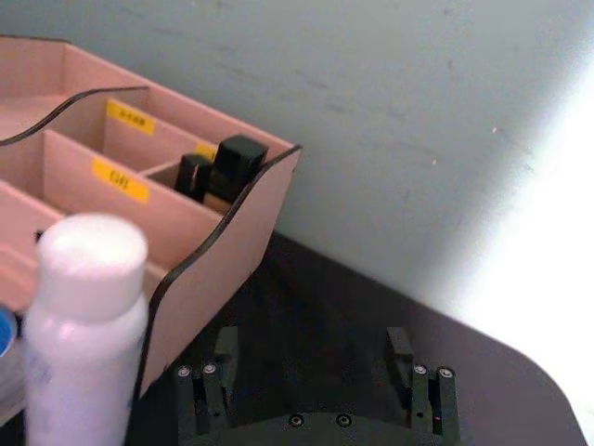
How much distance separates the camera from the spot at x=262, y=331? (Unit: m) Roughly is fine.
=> Looks like 0.32 m.
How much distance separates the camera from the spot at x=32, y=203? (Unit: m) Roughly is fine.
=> Looks like 0.22 m.
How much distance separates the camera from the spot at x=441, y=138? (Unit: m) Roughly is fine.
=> Looks like 0.38 m.
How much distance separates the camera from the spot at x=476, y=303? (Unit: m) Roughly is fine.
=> Looks like 0.43 m.
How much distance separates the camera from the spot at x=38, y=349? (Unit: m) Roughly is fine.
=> Looks like 0.13 m.
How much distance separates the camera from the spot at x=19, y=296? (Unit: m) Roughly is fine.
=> Looks like 0.26 m.
